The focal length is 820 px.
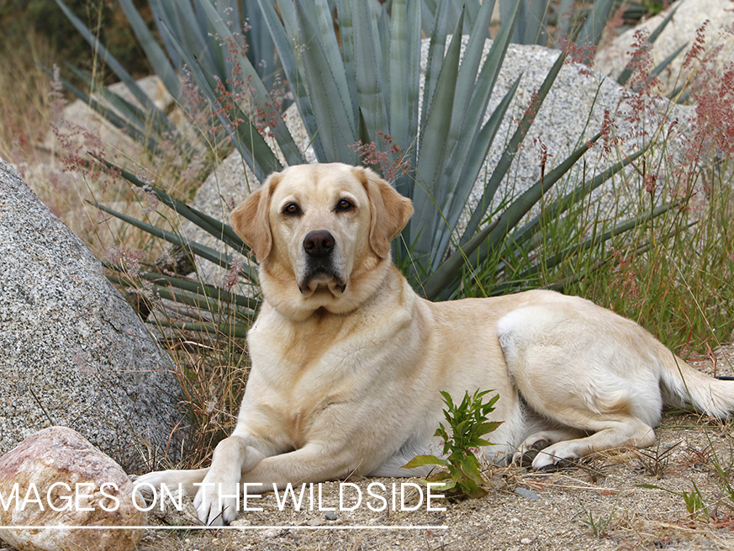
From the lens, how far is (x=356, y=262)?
3.11m

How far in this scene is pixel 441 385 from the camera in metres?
3.30

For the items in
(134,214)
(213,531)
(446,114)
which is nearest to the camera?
(213,531)

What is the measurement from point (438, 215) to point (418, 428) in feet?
4.46

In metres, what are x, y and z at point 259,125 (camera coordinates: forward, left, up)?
(4.18, 0.55, 0.77)

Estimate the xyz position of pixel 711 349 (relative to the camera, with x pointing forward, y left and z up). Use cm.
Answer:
(393, -164, -35)

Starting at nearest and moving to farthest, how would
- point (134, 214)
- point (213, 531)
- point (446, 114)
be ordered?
1. point (213, 531)
2. point (446, 114)
3. point (134, 214)

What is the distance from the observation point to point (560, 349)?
3.34 metres

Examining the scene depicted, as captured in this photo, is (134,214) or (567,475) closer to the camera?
(567,475)

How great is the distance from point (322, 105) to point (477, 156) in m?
0.87

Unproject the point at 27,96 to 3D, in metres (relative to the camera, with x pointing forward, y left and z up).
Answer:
(9.55, 4.02, 2.12)

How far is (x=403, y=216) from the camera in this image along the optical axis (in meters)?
3.28

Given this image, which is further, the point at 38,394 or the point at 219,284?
the point at 219,284

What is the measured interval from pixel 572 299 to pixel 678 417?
2.27 feet

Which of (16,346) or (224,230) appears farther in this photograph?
(224,230)

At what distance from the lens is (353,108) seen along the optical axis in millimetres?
4326

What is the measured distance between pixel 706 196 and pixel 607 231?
559mm

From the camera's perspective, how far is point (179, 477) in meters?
2.82

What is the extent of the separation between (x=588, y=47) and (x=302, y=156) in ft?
5.03

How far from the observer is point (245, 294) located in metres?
4.23

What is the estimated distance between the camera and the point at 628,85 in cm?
416

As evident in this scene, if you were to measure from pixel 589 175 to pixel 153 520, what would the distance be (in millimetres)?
3352

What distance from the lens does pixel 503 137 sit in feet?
17.0
